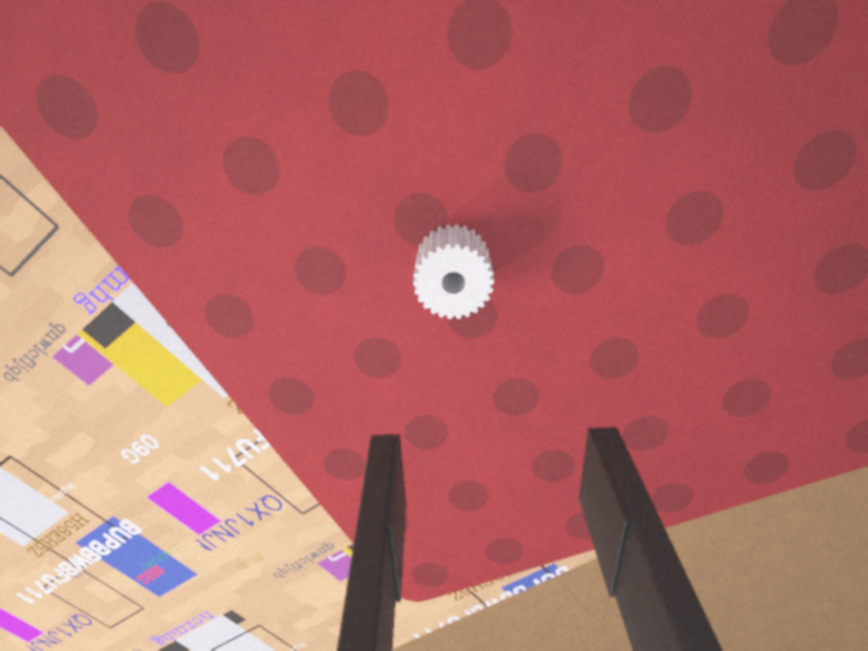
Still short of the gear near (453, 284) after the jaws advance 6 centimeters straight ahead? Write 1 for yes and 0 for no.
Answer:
1
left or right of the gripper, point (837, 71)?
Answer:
Horizontally, point (837, 71) is offset from the gripper to the right.
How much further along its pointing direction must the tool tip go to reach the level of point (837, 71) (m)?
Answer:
To be level with point (837, 71), the gripper must still advance 0.102 meters.
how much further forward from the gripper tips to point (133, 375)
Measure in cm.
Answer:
The remaining forward travel before the fingers are even with point (133, 375) is 10.8 centimeters.
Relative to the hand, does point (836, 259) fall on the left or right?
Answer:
Point (836, 259) lies to the gripper's right.
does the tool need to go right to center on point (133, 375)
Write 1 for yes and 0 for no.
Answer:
0
